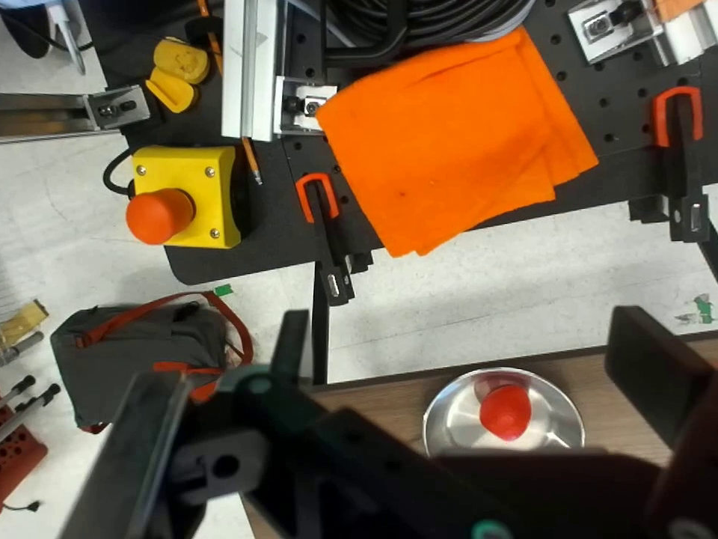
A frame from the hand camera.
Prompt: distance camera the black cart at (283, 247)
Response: The depth is 53.5 cm.

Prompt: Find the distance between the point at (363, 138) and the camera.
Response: Roughly 46.1 cm.

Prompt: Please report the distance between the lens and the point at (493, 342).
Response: The camera is 118.7 cm from the point at (493, 342).

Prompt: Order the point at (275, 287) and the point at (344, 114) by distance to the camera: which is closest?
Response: The nearer one is the point at (344, 114).

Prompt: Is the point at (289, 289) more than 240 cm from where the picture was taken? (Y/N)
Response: N

